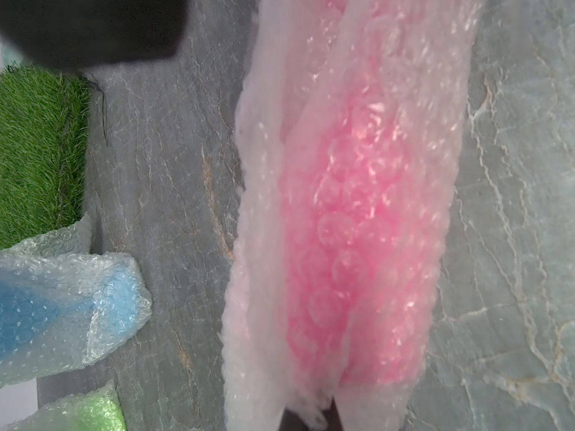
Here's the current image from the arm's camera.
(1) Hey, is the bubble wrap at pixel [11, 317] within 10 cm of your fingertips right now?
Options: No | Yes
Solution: No
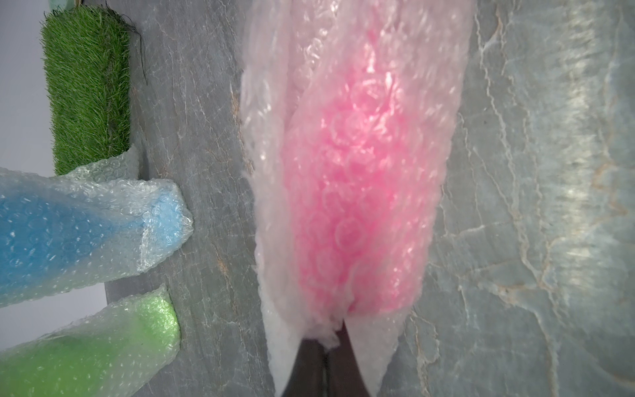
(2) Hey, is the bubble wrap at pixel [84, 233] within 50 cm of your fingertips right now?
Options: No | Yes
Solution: Yes
